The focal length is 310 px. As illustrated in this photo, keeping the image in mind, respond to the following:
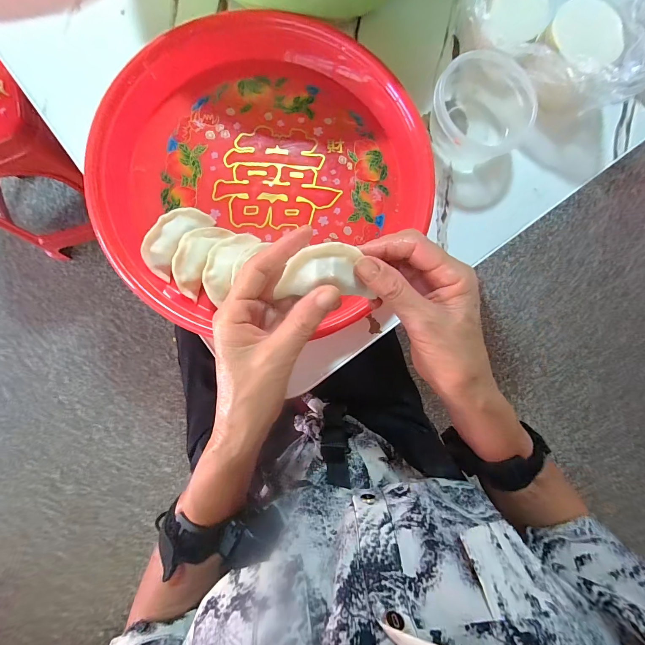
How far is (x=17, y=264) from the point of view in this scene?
907mm

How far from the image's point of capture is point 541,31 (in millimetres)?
314

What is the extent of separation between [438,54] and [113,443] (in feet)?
3.73

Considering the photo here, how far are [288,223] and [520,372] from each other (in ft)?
3.19

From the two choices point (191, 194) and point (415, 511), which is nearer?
point (415, 511)

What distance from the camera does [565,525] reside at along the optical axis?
0.865 ft

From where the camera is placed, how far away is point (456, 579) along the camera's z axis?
178mm

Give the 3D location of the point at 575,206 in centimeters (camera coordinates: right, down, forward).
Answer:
(81.2, -37.1, 100.0)

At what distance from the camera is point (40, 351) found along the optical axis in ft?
2.96

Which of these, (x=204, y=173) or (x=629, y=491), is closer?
(x=204, y=173)

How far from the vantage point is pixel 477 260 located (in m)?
0.34

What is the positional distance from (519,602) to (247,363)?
199mm

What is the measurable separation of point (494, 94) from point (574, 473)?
3.659 feet

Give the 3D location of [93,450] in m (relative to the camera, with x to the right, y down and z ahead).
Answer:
(-0.654, 0.366, 0.892)

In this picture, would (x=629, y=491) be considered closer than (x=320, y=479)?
No

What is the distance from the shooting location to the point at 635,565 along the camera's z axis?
213mm

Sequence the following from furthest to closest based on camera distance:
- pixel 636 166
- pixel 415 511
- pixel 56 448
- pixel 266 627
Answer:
pixel 636 166, pixel 56 448, pixel 415 511, pixel 266 627

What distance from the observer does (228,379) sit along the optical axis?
20.7cm

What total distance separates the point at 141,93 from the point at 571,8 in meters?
0.43

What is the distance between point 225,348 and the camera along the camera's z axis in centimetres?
20.5

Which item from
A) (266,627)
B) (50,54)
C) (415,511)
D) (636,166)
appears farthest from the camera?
(636,166)

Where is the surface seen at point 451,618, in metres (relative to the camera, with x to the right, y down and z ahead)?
(0.068, 0.156, 0.165)

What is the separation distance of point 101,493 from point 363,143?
1.13 m
